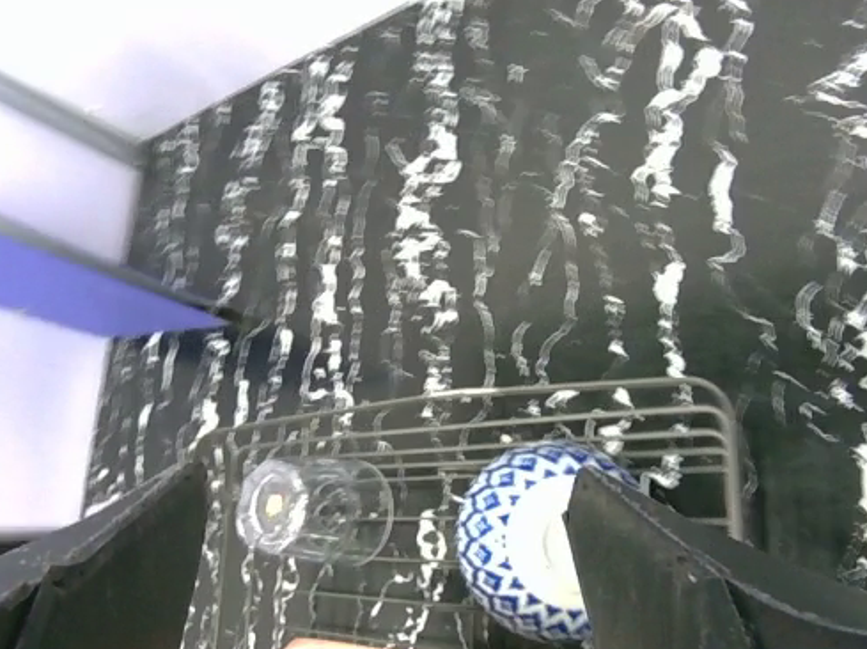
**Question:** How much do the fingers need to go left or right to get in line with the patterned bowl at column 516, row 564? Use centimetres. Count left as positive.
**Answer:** -6.9

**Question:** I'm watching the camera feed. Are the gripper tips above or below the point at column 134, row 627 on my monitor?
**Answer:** above

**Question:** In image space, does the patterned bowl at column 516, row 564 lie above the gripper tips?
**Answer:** no

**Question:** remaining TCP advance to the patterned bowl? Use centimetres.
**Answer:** 8.0

